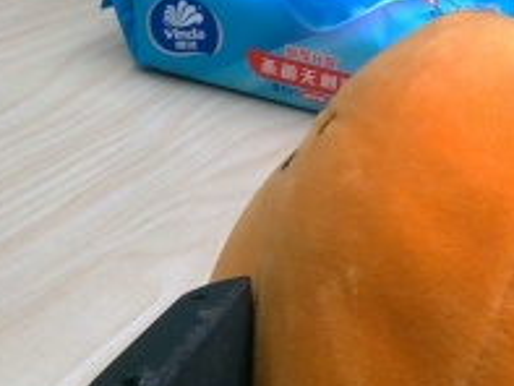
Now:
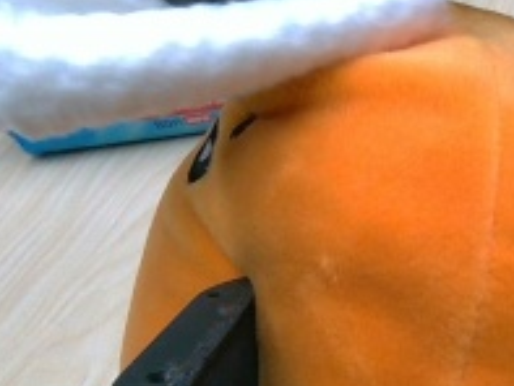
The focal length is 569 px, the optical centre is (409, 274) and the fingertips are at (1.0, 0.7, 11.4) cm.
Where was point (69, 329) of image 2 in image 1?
[146, 246]
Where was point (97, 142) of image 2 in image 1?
[208, 78]
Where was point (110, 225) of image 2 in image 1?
[204, 161]
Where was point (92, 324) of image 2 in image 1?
[172, 249]
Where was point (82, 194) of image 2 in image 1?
[180, 121]
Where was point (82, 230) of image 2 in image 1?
[174, 155]
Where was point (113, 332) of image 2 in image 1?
[194, 265]
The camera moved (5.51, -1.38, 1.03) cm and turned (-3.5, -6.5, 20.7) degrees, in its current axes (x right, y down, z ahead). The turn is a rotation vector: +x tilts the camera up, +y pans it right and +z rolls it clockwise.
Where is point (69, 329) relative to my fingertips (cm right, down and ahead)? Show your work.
Same point in image 1: (146, 246)
Lens distortion: small
With the camera's turn undone = (146, 246) rotated by (3.5, 6.5, -20.7) degrees = (220, 293)
Disparity in x = 220 − 69 = 151 px
Pixels from centre = 220 − 409 = -189 px
Depth = (focal length × move right − pixels from centre × move ahead) ÷ disparity = (569 × 5.51 − (-189) × 1.03) ÷ 151 = (3135.19 − (-194.67)) ÷ 151 = 3329.86 ÷ 151 = 22.1 cm
Right of the camera ≈ -13.4 cm
Down from the camera ≈ 2.2 cm
Offset = (right, down, depth) − fingertips = (-13.4, 2.2, 22.1) − (1.0, 0.7, 11.4) = (-14.4, 1.5, 10.7) cm
Would closing now pinch that exact spot? no
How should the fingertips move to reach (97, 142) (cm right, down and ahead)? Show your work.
Same point in image 1: (208, 78)
Lens distortion: small
With the camera's turn undone = (208, 78) rotated by (3.5, 6.5, -20.7) degrees = (213, 119)
Disparity in x = 213 − 97 = 116 px
Pixels from centre = 213 − 409 = -196 px
Depth = (focal length × move right − pixels from centre × move ahead) ÷ disparity = (569 × 5.51 − (-196) × 1.03) ÷ 116 = (3135.19 − (-201.88)) ÷ 116 = 3337.07 ÷ 116 = 28.8 cm
Right of the camera ≈ -15.9 cm
Down from the camera ≈ -6.8 cm
Offset = (right, down, depth) − fingertips = (-15.9, -6.8, 28.8) − (1.0, 0.7, 11.4) = (-16.9, -7.5, 17.4) cm
Would closing now pinch that exact spot? no
